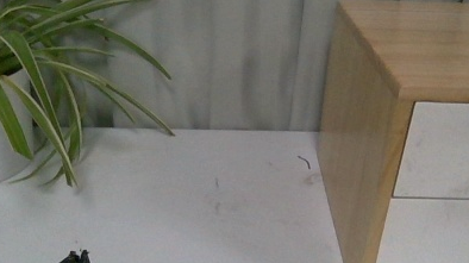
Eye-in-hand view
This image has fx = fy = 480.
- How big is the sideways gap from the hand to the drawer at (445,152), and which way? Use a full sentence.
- The side offset from the fingertips to the drawer at (445,152) works out to 147 millimeters right.
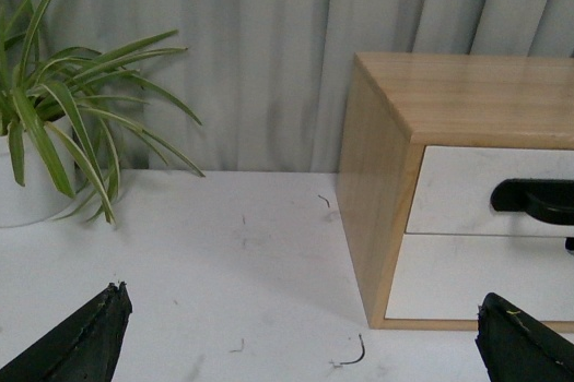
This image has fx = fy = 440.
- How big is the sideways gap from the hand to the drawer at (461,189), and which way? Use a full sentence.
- The side offset from the fingertips to the drawer at (461,189) works out to 153 millimeters right.
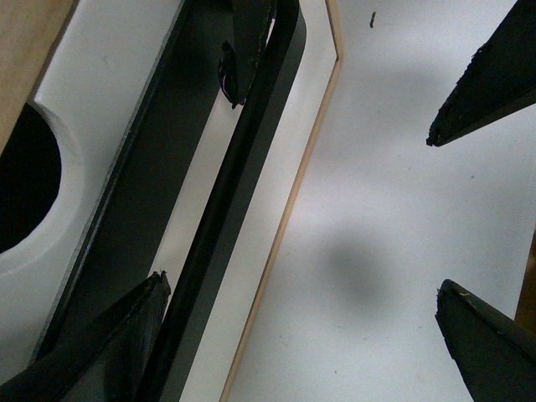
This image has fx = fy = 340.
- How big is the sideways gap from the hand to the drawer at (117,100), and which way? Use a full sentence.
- The side offset from the fingertips to the drawer at (117,100) works out to 49 millimeters left.
